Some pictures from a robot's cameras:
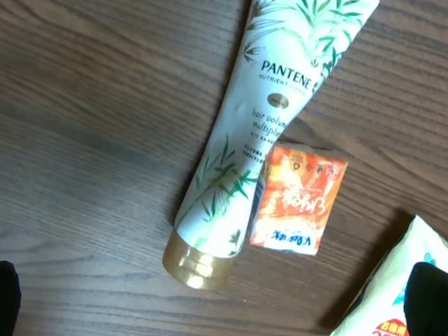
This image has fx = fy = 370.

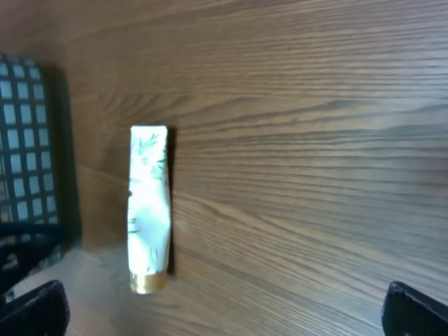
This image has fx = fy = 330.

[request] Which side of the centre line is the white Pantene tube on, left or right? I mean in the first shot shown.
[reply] right
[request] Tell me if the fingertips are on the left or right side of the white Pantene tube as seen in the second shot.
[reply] right
